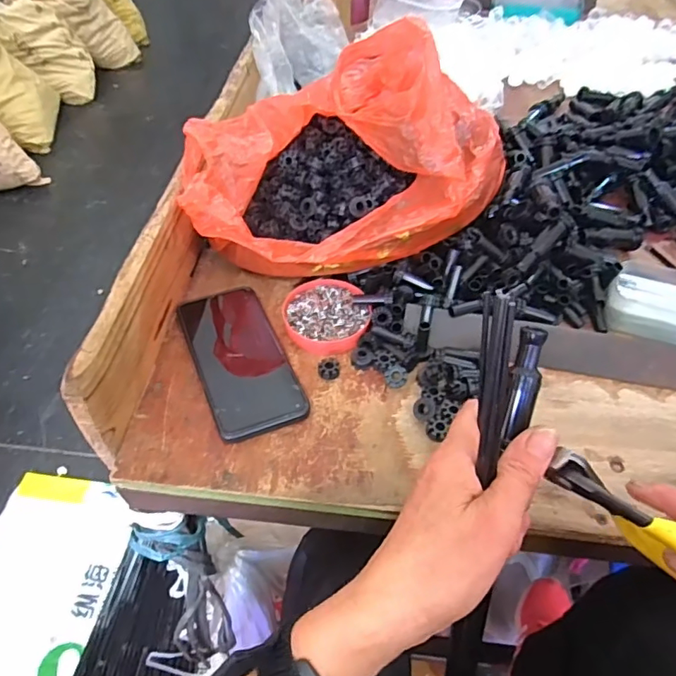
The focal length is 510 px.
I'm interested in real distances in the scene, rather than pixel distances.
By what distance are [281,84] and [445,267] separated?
1.366 feet

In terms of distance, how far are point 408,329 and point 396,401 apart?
0.075 meters

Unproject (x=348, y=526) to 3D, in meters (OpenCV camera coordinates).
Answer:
(0.008, 0.146, 0.383)

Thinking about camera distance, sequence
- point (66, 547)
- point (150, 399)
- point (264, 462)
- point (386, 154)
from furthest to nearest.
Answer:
point (66, 547) → point (386, 154) → point (150, 399) → point (264, 462)

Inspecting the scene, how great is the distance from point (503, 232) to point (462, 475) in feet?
1.030

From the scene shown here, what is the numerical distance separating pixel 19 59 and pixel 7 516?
2.007 meters

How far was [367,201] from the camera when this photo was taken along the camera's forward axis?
509mm

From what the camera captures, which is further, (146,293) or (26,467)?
(26,467)

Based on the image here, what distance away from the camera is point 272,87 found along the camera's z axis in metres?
0.734

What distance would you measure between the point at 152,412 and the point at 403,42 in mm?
410

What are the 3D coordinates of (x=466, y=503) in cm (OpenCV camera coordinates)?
(6.0, 7.9, 23.7)

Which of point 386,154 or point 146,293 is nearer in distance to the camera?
point 146,293

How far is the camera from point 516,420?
263 mm

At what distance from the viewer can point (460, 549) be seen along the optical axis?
224 mm

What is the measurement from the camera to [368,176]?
526 mm

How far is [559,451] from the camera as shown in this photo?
10.00 inches

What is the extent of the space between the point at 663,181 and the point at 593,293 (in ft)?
0.659

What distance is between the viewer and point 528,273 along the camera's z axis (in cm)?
48.2

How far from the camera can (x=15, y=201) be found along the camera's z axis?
6.692 feet

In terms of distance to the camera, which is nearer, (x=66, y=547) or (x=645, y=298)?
(x=645, y=298)

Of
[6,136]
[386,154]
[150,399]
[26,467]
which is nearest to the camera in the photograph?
[150,399]

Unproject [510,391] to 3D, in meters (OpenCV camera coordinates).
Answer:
(0.088, 0.028, 0.263)

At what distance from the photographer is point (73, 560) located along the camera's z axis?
106.5cm
